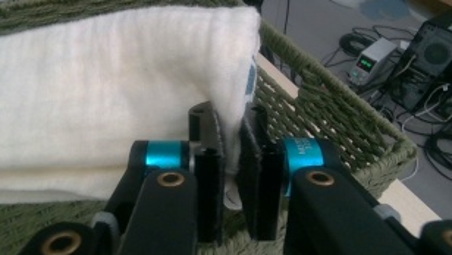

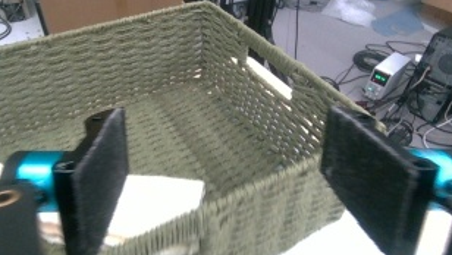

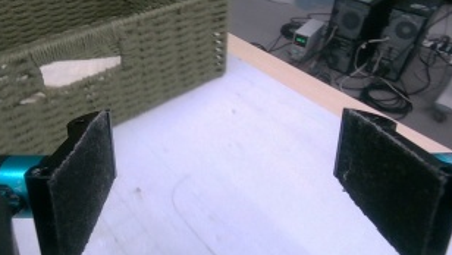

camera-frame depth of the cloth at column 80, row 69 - 0.4 m
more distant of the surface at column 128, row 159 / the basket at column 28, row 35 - The basket at column 28, row 35
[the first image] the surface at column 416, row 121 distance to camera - 1.4 m
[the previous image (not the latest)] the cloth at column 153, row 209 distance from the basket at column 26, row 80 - 0.2 m
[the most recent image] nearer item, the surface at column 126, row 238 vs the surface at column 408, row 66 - The surface at column 126, row 238
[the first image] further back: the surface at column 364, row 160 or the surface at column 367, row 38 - The surface at column 367, row 38
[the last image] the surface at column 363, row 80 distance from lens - 1.6 m
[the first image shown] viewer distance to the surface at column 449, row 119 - 1.4 m
